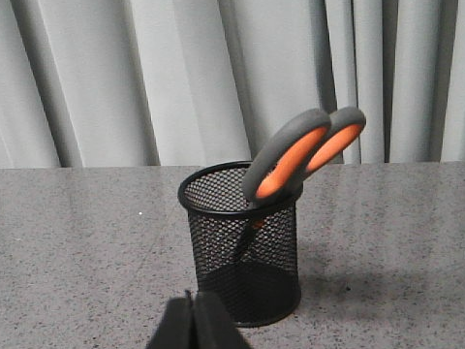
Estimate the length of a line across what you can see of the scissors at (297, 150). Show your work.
Physical size ≈ 8.0 cm
Opposite edges: (246, 197), (348, 106)
Apparent size = √((348 − 246)² + (197 − 106)²) = 137 px
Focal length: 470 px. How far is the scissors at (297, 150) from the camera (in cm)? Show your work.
Depth = focal length × physical size ÷ apparent size = 470 × 8.0 ÷ 137 = 27.4 cm
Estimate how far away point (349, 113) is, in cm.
27.4
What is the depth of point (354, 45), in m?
0.543
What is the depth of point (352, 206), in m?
0.484
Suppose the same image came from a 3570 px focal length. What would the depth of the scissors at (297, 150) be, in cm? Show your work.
Depth = focal length × physical size ÷ apparent size = 3570 × 8.0 ÷ 137 = 208.5 cm
